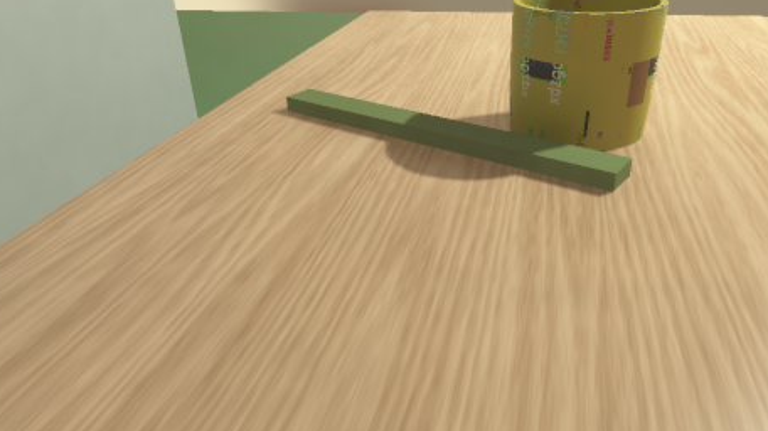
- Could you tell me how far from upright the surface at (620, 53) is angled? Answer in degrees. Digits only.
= 0
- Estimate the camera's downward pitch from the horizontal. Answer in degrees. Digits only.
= 28
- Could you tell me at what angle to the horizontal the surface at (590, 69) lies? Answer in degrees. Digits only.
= 89
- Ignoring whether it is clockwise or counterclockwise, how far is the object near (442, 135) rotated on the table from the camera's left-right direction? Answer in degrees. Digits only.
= 39
